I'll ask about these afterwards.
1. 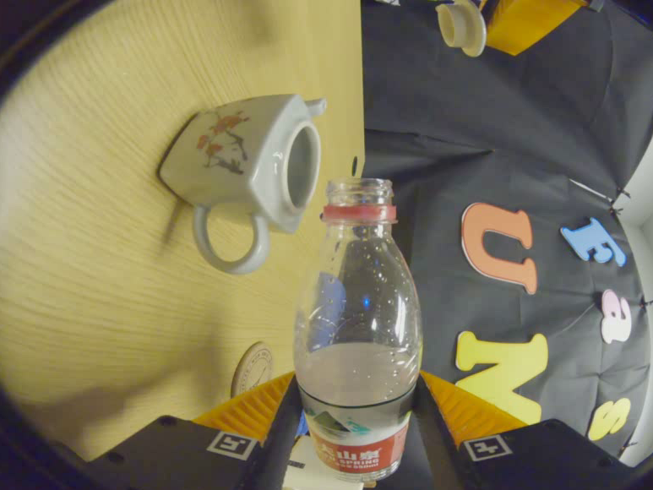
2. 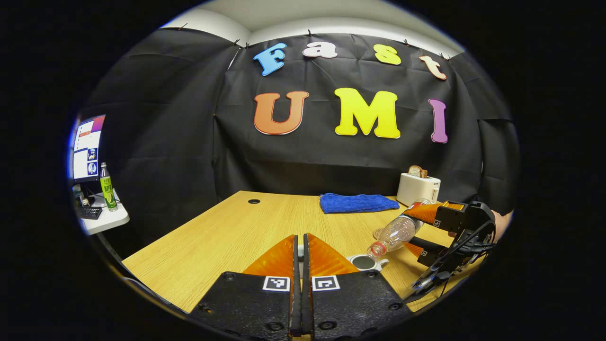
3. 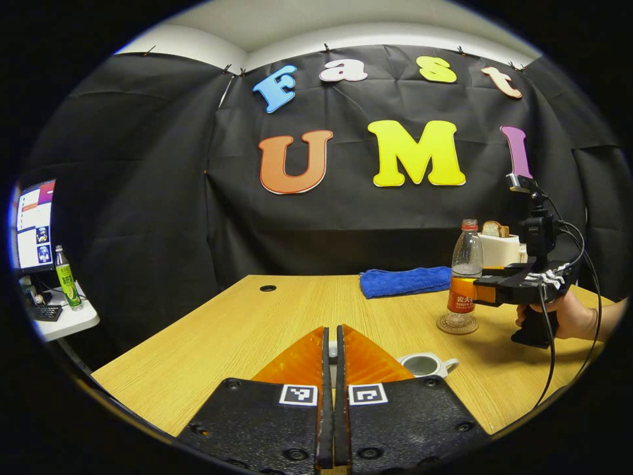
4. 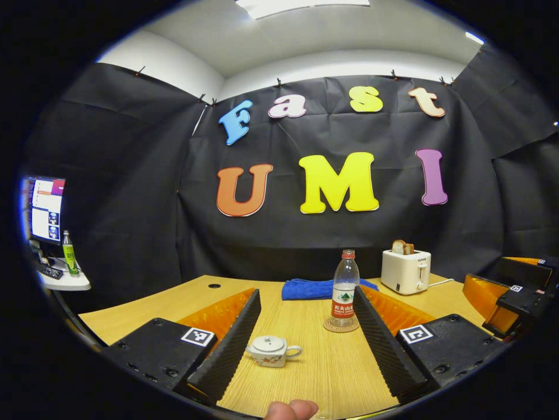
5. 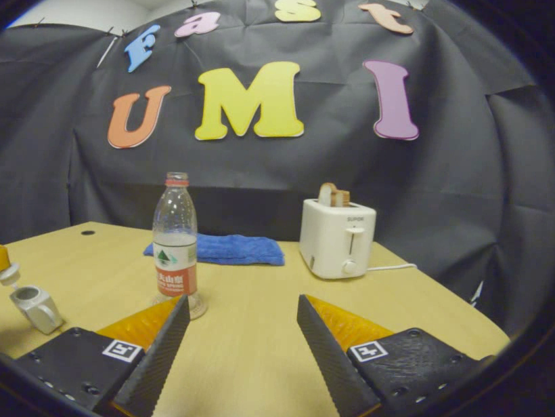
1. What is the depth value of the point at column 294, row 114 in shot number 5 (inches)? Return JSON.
{"estimate_in": 24.0}
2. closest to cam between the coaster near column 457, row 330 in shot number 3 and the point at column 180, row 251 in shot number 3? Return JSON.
{"estimate": "coaster near column 457, row 330 in shot number 3"}
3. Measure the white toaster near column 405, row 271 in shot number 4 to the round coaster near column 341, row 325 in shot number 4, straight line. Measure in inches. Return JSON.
{"estimate_in": 10.9}
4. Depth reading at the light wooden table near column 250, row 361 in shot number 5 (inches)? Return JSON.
{"estimate_in": 7.5}
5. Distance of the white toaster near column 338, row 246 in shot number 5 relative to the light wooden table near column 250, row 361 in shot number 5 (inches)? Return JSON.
{"estimate_in": 11.2}
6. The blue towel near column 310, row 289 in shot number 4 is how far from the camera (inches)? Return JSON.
{"estimate_in": 22.9}
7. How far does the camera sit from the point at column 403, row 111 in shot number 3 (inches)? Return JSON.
{"estimate_in": 23.6}
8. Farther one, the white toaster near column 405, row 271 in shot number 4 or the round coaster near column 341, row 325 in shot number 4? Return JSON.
{"estimate": "white toaster"}
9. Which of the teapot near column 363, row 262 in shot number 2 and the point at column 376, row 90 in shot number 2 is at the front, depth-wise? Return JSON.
{"estimate": "teapot near column 363, row 262 in shot number 2"}
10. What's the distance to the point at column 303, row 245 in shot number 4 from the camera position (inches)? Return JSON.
{"estimate_in": 28.5}
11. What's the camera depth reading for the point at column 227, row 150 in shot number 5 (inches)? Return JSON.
{"estimate_in": 25.6}
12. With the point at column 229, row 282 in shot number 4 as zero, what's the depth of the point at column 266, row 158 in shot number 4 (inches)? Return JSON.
{"estimate_in": 6.0}
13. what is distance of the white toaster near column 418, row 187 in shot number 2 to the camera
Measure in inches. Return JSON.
{"estimate_in": 18.3}
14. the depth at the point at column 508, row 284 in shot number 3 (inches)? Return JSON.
{"estimate_in": 7.0}
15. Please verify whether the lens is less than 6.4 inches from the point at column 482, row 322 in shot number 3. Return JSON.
{"estimate": false}
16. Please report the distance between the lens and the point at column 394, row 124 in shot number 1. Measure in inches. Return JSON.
{"estimate_in": 31.2}
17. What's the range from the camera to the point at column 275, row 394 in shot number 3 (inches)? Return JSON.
{"estimate_in": 2.4}
